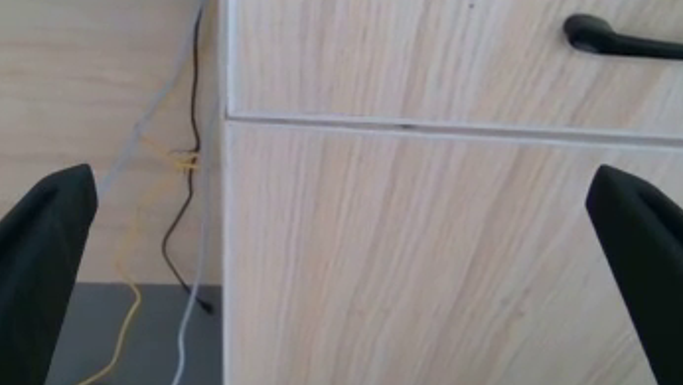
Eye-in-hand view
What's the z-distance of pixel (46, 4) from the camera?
About 77.2 cm.
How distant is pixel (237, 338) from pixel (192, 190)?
About 51.2 cm.
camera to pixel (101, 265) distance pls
About 112.0 cm.
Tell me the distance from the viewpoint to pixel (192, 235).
About 106.8 cm.
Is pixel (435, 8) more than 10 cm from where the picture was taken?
Yes.
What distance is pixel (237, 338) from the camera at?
About 51.5 cm.
